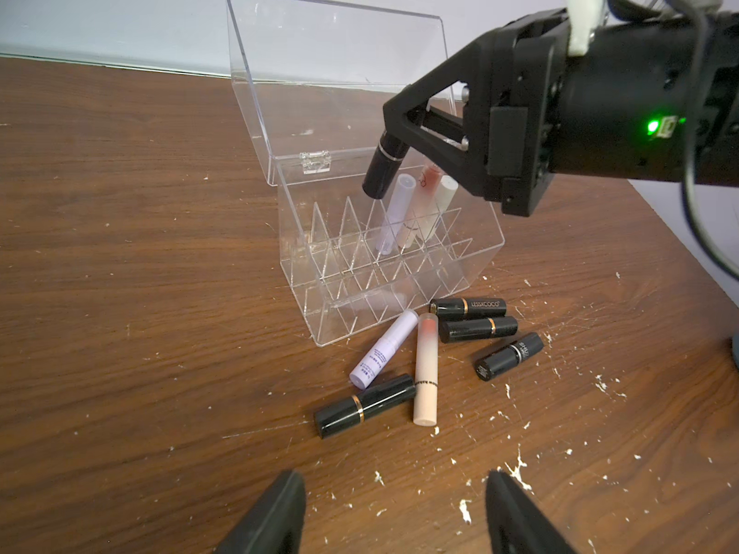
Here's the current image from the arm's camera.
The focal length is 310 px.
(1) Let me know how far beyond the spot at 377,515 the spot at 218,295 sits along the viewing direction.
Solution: 6.4 cm
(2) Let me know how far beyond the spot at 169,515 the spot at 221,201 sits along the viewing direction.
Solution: 14.0 cm
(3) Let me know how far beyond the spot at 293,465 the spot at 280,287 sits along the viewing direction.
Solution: 7.4 cm
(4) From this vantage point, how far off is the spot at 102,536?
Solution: 17.4 cm
